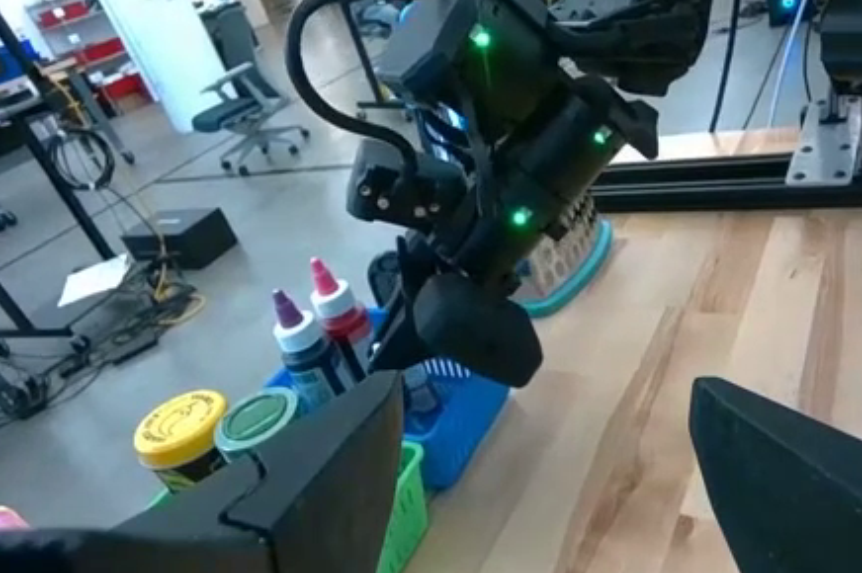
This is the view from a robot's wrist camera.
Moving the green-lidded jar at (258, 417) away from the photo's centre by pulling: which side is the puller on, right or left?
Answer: left
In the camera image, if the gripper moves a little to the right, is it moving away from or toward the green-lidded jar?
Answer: away from
